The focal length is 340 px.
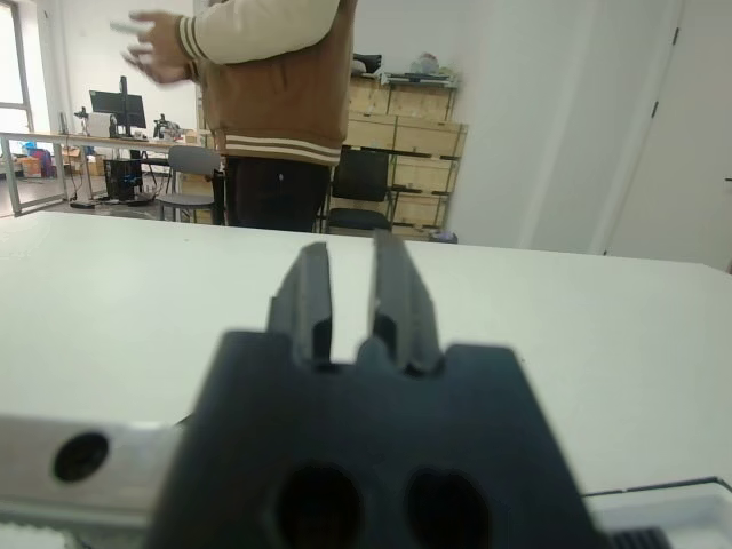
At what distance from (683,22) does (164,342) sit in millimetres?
3173

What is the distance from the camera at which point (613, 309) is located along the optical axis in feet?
1.465

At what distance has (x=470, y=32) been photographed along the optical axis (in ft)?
7.893

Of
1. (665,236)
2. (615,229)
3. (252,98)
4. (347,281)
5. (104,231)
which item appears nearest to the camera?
(347,281)

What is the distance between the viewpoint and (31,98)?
3071 millimetres

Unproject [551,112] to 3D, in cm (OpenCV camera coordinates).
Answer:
(138.5, -110.2, 226.0)

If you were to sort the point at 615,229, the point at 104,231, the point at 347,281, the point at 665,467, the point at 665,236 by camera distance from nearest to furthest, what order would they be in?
the point at 665,467
the point at 347,281
the point at 104,231
the point at 665,236
the point at 615,229

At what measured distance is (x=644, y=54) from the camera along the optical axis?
2063 millimetres

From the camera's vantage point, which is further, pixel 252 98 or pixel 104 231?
pixel 252 98

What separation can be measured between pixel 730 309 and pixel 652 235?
6.696 feet

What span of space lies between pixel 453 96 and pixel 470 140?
1.403ft

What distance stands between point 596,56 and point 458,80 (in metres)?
0.875

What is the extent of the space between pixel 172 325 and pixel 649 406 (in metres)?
0.405

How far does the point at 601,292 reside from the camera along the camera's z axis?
0.504m

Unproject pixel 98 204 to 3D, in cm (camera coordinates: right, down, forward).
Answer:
(-212.4, -62.2, 289.3)

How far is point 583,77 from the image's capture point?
2.161 metres

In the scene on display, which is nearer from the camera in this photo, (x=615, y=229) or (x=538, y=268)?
(x=538, y=268)

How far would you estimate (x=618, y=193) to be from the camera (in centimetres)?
235.9

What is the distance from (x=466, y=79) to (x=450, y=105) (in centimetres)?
19.6

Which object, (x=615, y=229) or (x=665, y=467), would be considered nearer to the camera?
(x=665, y=467)

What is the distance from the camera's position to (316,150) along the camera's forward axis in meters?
0.722

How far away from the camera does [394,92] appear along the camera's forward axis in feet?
8.245

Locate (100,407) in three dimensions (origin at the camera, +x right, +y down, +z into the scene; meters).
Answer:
(-0.154, 0.082, 0.210)
